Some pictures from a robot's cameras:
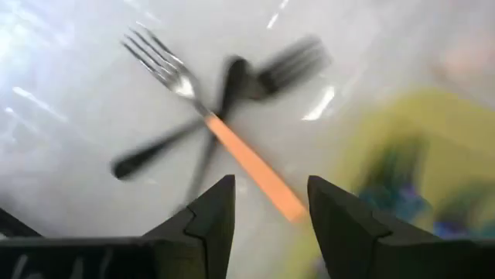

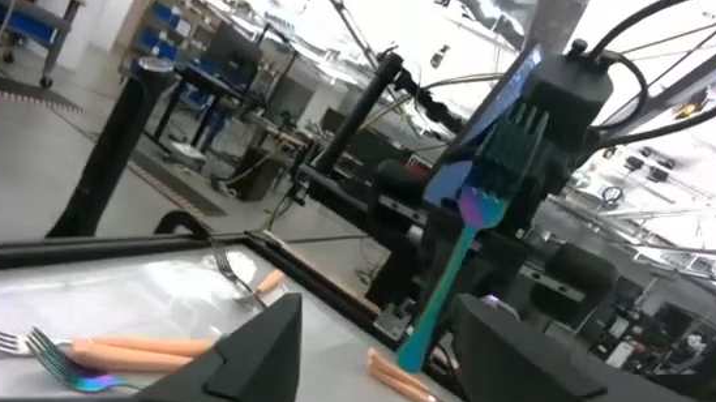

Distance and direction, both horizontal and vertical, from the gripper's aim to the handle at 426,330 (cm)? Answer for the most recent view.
That's 4.4 centimetres right and 9.0 centimetres down.
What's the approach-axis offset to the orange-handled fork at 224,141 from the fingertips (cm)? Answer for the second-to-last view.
Roughly 10.4 centimetres.
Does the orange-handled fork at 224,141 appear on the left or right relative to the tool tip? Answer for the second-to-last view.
Left.
